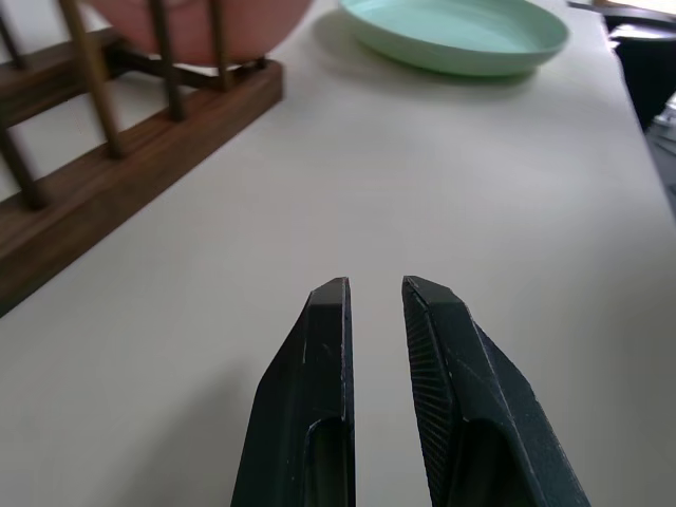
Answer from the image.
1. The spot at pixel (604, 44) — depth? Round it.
Estimated at 16 inches.
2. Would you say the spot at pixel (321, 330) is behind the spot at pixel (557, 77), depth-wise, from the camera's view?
No.
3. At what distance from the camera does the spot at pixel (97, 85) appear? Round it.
Looks like 6 inches.
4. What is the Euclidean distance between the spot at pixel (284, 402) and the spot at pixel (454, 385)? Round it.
The distance is about 1 inch.
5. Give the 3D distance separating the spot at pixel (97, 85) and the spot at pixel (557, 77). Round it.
13 inches or so.
